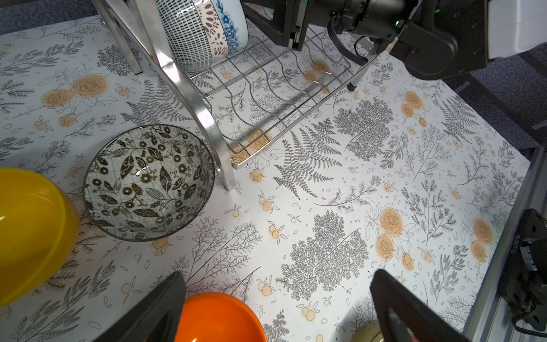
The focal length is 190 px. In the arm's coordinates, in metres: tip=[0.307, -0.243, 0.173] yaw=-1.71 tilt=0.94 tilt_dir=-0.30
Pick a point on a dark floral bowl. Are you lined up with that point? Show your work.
Dark floral bowl: at (148, 183)
Going straight down, the gripper lands at: (249, 274)
Gap right in the image ~ -0.131 m
Gap up in the image ~ 0.095 m
Image right, in the arm's axes = (cos(yaw), sin(yaw)) = (cos(-1.71), sin(-1.71)) = (-0.139, -0.990)
Image up, in the arm's axes = (-sin(yaw), cos(yaw)) = (0.990, -0.139)
Move = gap right * image right + gap up * image up = -0.131 * (-0.139, -0.990) + 0.095 * (0.990, -0.139) = (0.112, 0.116) m
New position = tip + move = (0.307, -0.243) + (0.112, 0.116) = (0.419, -0.127) m
Distance to move = sqrt(0.112**2 + 0.116**2) = 0.161 m
Lined up (within 0.02 m)? 0.161 >= 0.02, so no
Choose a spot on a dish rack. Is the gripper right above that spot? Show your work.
Dish rack: at (177, 80)
Going straight down, the gripper lands at: (249, 274)
Gap right in the image ~ -0.075 m
Gap up in the image ~ 0.125 m
Image right, in the arm's axes = (cos(yaw), sin(yaw)) = (cos(-1.71), sin(-1.71)) = (-0.139, -0.990)
Image up, in the arm's axes = (-sin(yaw), cos(yaw)) = (0.990, -0.139)
Move = gap right * image right + gap up * image up = -0.075 * (-0.139, -0.990) + 0.125 * (0.990, -0.139) = (0.134, 0.057) m
New position = tip + move = (0.307, -0.243) + (0.134, 0.057) = (0.441, -0.186) m
Distance to move = sqrt(0.134**2 + 0.057**2) = 0.146 m
Lined up (within 0.02 m)? 0.146 >= 0.02, so no
